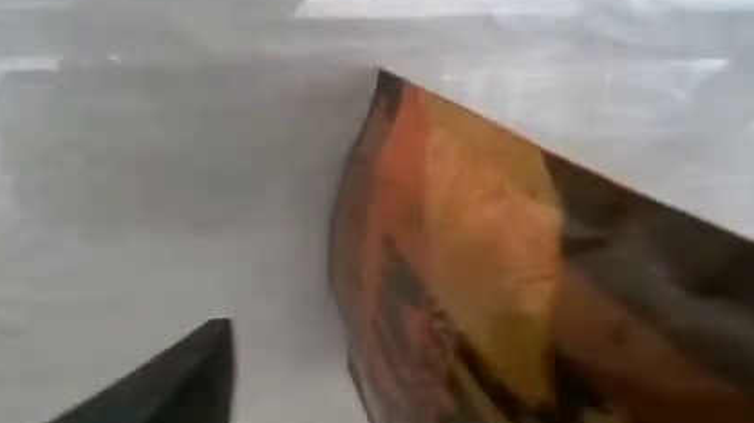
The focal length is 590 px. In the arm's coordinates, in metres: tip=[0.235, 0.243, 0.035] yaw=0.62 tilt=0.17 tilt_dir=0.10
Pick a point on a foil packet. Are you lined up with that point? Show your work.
Foil packet: at (546, 366)
Where the gripper would land: (373, 342)
Offset right in the image ≈ 0.006 m
Offset up in the image ≈ 0.028 m (as if seen from straight overhead; perspective puts the point's pixel below the landing spot)
Image right, in the arm's axes = (cos(yaw), sin(yaw)) = (cos(0.62), sin(0.62)) = (0.814, 0.581)
Image up, in the arm's axes = (-sin(yaw), cos(yaw)) = (-0.581, 0.814)
Move = offset right × image right + offset up × image up = 0.006 × (0.814, 0.581) + 0.028 × (-0.581, 0.814) = (-0.011, 0.026) m
Target = tip + move = (0.235, 0.243) + (-0.011, 0.026) = (0.224, 0.269) m
Length of the move = √((-0.011)² + 0.026²) = 0.028 m
Lined up (within 0.02 m)? 0.028 ≥ 0.02, so no
